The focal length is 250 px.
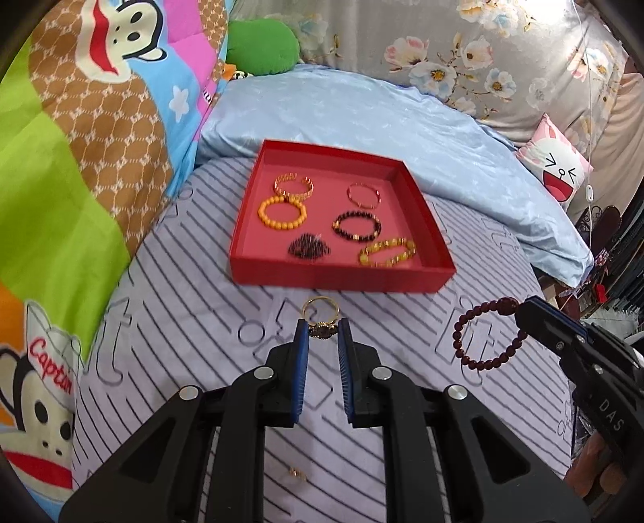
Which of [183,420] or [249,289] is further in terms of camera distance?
[249,289]

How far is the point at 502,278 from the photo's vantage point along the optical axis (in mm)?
333

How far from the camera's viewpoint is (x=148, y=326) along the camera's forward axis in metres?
0.20

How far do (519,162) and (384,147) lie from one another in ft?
2.83

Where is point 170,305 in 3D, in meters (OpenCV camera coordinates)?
(-0.154, 0.045, 0.216)

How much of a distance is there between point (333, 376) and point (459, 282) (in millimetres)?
219

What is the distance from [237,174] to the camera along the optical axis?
1.192 feet

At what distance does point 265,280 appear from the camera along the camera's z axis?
0.24 metres

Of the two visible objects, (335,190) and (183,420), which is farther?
(335,190)

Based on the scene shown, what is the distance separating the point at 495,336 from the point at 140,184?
49.4 centimetres

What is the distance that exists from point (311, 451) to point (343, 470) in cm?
3.4

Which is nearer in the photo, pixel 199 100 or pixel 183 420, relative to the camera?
pixel 183 420

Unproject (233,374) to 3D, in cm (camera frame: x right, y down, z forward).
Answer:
(-7.8, 10.0, 19.2)

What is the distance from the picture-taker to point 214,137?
375mm

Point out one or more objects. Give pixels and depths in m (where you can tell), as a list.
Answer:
- small gold ring (297, 475)
- red tray (338, 276): 0.241 m
- cartoon quilt (81, 141)
- blue pillow (362, 117): 0.534 m
- striped sheet (181, 314): 0.214 m
- gold ring-like watch bangle (321, 312)

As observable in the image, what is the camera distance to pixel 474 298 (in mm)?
294

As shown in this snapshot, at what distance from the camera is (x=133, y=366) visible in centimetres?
16.8

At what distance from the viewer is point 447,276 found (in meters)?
0.25
